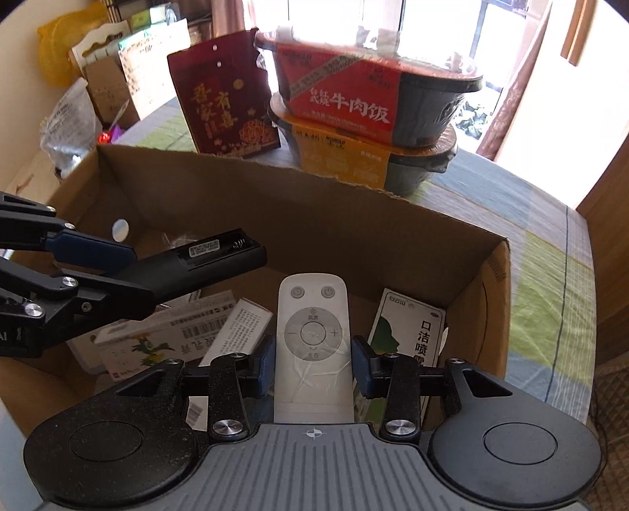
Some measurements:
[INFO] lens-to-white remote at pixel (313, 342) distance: 5.7 inches
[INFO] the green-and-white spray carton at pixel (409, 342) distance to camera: 8.0 inches
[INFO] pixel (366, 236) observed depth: 7.6 inches
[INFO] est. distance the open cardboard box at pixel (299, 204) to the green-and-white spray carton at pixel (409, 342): 4.9 inches
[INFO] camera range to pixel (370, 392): 3.9 inches
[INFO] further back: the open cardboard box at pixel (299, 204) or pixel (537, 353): pixel (537, 353)
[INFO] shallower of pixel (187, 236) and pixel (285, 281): pixel (285, 281)
